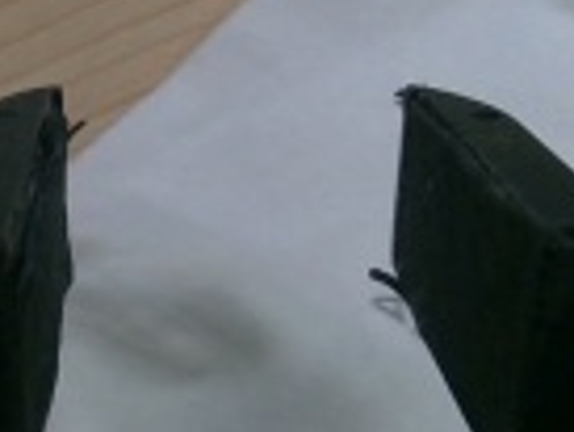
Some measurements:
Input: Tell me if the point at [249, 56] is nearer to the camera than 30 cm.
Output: yes
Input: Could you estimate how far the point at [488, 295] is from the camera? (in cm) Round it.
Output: 9
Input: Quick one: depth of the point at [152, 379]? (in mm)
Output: 152
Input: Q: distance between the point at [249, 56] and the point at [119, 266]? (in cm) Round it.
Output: 5
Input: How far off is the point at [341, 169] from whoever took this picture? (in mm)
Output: 169
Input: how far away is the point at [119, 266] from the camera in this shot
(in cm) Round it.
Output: 15
